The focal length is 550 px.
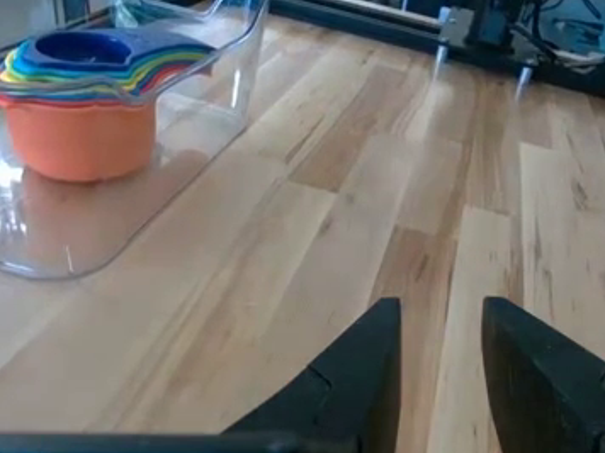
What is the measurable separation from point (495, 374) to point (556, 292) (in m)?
0.26

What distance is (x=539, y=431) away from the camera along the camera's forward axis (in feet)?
0.23

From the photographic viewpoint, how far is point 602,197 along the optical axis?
0.43 metres

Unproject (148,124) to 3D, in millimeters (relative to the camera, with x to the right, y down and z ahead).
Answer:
(-94, -64, 367)

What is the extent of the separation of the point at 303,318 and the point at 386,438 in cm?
21.4

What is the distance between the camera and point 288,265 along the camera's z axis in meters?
0.32

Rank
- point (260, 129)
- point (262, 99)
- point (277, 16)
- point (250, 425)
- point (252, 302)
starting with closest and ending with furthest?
point (250, 425), point (252, 302), point (260, 129), point (262, 99), point (277, 16)

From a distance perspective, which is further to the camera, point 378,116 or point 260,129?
point 378,116

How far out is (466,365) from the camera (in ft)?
0.88

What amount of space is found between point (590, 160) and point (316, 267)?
0.32 meters

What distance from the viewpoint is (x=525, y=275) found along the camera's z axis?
1.091 feet

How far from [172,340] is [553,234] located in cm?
26.6

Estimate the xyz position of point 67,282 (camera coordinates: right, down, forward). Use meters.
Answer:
(-0.115, 0.028, 0.296)

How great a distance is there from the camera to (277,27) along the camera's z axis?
693 mm

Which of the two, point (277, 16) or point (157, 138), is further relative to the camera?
point (277, 16)

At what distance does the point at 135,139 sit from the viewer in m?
0.36

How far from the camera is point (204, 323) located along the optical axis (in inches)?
11.06

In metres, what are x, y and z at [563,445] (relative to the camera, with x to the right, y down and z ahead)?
(0.032, 0.027, 0.063)

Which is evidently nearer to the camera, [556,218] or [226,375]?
[226,375]

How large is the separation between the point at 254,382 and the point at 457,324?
0.373ft

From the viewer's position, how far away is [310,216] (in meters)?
0.36

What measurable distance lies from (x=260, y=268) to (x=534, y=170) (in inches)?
10.72

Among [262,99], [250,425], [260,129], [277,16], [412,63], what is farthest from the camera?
[277,16]
